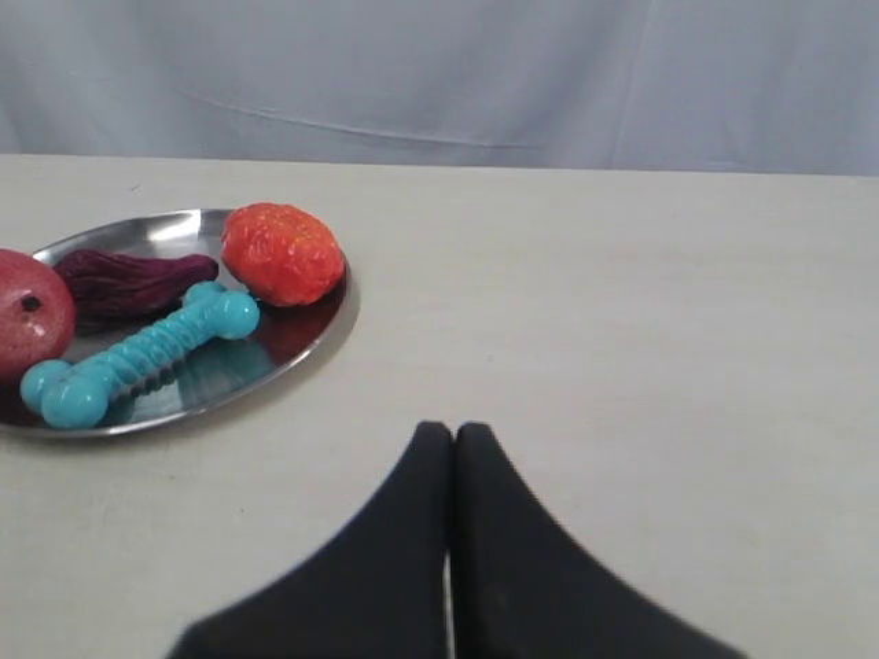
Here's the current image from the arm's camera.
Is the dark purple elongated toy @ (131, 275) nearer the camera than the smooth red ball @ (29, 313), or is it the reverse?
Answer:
smooth red ball
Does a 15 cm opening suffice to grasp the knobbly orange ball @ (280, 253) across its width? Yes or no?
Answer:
yes
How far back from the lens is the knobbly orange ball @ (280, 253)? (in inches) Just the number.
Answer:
18.2
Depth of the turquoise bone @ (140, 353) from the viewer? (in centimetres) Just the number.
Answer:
40.7
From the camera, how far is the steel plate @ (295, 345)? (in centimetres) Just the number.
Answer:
43.8
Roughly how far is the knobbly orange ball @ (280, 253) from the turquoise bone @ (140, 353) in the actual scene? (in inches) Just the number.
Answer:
4.3
